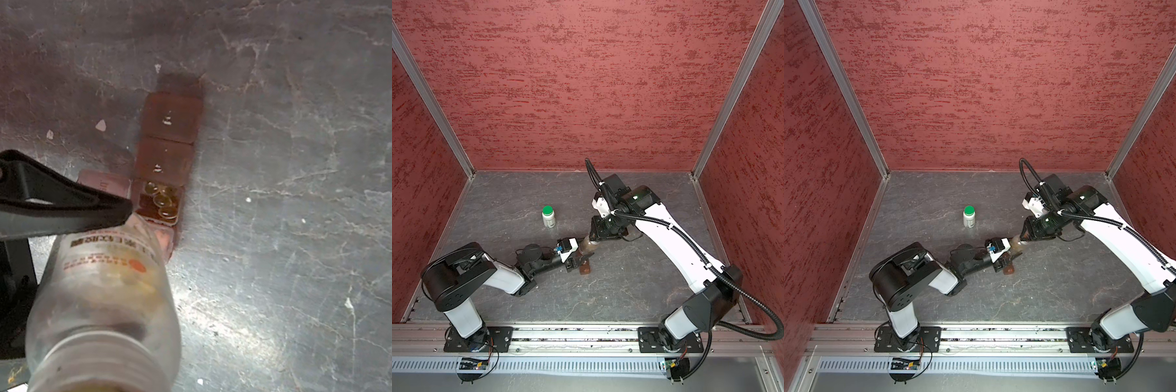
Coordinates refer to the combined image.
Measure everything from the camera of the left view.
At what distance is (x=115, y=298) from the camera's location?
11.7 cm

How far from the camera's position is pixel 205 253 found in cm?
30.9

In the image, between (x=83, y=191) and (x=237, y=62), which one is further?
(x=237, y=62)

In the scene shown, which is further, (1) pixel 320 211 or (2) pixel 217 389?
(2) pixel 217 389

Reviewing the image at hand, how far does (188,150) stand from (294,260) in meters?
0.107

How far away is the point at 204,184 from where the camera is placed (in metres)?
0.302

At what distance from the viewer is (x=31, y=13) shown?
0.304m

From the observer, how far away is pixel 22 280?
0.189m

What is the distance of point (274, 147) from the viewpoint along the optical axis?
0.961 ft

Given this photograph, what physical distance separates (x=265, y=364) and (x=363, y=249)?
4.20 inches

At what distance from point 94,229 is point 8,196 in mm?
53

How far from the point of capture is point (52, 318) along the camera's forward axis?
4.36 inches

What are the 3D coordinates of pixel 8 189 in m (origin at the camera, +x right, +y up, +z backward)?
(-0.086, 0.003, -0.161)

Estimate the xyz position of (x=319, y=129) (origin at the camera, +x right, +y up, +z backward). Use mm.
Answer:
(76, 40, -287)

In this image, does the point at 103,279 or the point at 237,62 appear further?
the point at 237,62

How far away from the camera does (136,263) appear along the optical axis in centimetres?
13.1

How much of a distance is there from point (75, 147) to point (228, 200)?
0.429 ft

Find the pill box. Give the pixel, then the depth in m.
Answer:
(169, 137), 0.278 m
